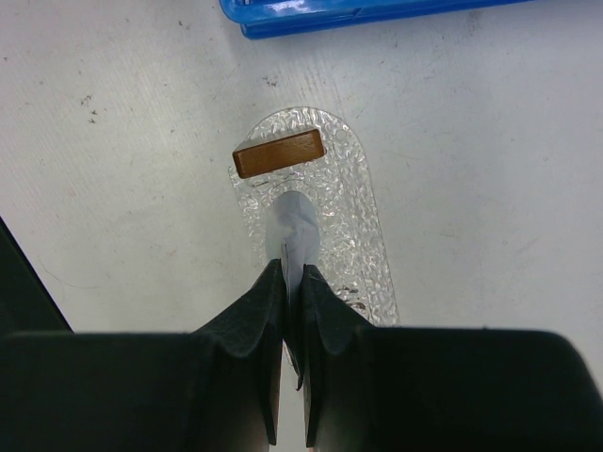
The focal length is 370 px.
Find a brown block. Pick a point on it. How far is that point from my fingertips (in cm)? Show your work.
Where the fingertips would meet: pixel (292, 271), depth ~ 14.9 cm
Brown block: pixel (300, 148), depth ~ 24.2 cm
Ahead = object depth - fingertip depth = 24.2 - 14.9 = 9.3 cm
Right of the fingertips ~ 0.3 cm
Down from the fingertips ~ -6.9 cm
Straight-line distance = sqrt(ahead**2 + right**2 + down**2) = sqrt(9.3**2 + 0.3**2 + (-6.9)**2) = 11.6 cm
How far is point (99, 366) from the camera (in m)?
0.031
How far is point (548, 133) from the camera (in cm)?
33.2
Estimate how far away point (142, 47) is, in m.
0.293
